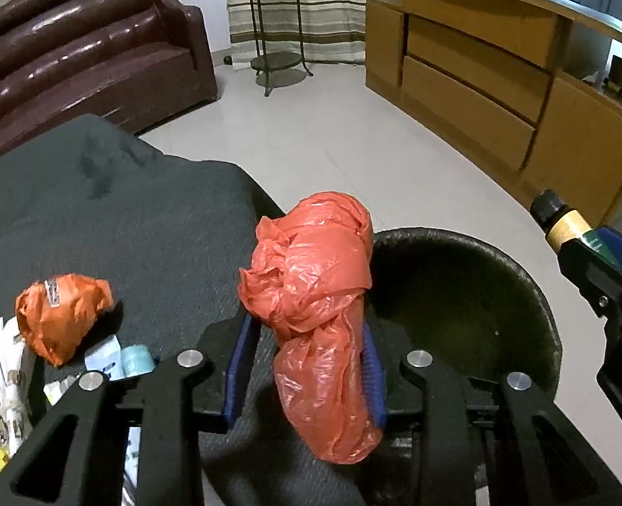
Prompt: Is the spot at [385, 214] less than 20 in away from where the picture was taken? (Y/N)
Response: N

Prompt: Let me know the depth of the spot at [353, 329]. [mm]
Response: The spot at [353, 329] sits about 97 mm away.

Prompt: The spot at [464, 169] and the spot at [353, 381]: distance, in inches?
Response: They're about 48.6 in apart.

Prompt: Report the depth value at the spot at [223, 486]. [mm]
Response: The camera is 111 mm from the spot at [223, 486].

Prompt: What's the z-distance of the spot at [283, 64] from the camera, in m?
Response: It's roughly 1.596 m from the lens.

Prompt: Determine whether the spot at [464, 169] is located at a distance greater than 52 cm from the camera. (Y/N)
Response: Y

